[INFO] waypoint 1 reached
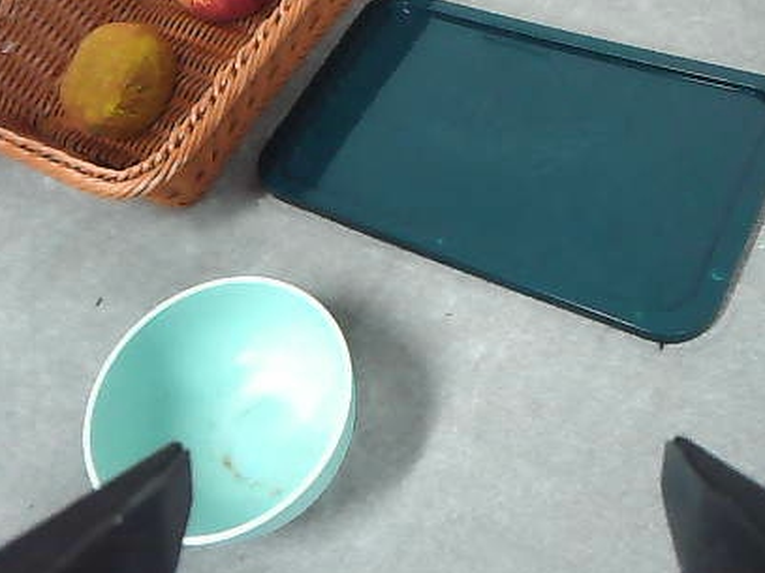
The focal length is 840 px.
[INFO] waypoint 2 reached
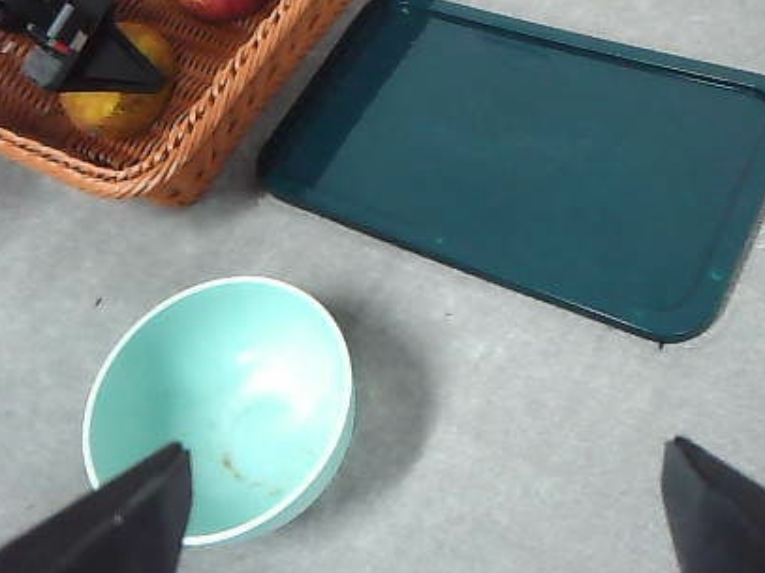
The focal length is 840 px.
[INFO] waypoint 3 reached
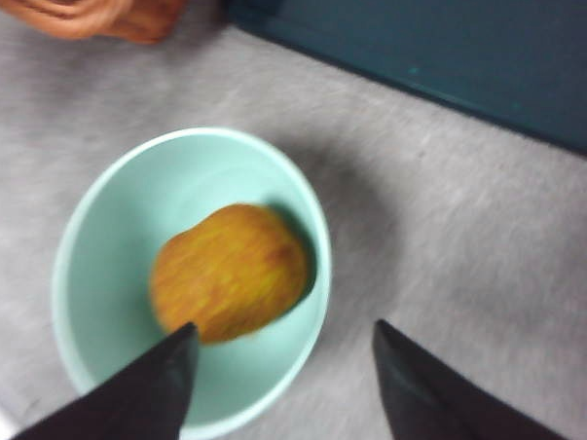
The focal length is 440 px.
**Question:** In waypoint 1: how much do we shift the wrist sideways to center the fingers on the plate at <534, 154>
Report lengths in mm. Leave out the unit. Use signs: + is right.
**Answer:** 58

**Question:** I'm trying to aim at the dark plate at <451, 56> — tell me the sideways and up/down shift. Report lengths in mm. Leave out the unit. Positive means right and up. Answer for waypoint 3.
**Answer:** 78, 73

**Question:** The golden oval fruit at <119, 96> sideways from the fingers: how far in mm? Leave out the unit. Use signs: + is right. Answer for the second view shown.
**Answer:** -176

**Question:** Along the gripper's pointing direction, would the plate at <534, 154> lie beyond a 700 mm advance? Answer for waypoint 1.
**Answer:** no

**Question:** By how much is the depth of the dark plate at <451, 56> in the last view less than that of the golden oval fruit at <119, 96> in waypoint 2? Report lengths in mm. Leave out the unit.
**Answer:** 277

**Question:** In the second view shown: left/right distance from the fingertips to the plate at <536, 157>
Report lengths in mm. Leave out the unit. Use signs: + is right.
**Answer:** 59

